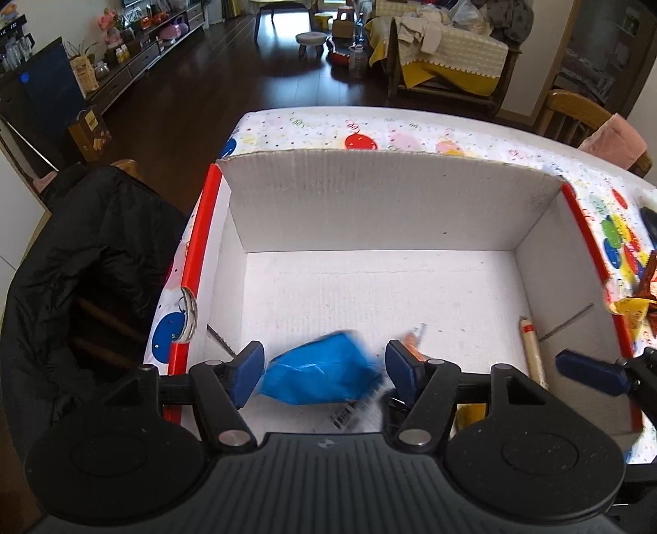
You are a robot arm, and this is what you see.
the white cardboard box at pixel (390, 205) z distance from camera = 23 cm
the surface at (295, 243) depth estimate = 26 cm
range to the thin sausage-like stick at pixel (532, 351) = 22 cm
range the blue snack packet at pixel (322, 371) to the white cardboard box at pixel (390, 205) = 14 cm
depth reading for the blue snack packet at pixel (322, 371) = 14 cm
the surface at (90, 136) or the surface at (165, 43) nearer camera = the surface at (90, 136)
